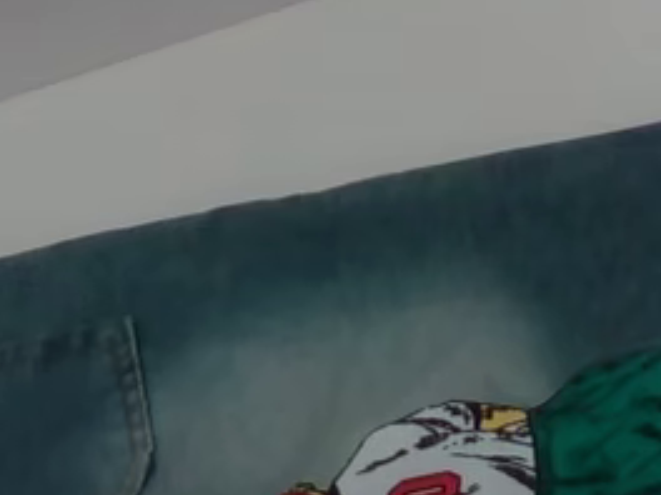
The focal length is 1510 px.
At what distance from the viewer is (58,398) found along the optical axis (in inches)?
15.98

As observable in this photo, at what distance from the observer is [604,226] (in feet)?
1.144

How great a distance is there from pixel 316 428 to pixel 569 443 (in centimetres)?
6.6

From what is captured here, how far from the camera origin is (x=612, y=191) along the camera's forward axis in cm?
35.5

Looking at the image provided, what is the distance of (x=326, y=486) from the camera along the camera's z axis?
1.128 feet

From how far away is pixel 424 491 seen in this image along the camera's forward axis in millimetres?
329

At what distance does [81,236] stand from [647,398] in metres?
0.196

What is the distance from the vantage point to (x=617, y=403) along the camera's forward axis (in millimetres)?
315

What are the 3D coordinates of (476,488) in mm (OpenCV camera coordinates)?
(31, 50, 322)

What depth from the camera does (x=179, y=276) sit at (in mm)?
414

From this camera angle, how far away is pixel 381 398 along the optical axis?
1.154 ft

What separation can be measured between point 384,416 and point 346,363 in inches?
0.82

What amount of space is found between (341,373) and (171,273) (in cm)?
7.4

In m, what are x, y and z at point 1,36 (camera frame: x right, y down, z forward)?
(-0.122, -0.078, 0.558)

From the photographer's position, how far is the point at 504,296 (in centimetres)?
35.1

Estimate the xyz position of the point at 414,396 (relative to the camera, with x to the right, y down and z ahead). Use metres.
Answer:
(0.019, 0.034, 0.347)

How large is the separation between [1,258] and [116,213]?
0.122 feet

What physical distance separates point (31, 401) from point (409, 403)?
0.118 metres
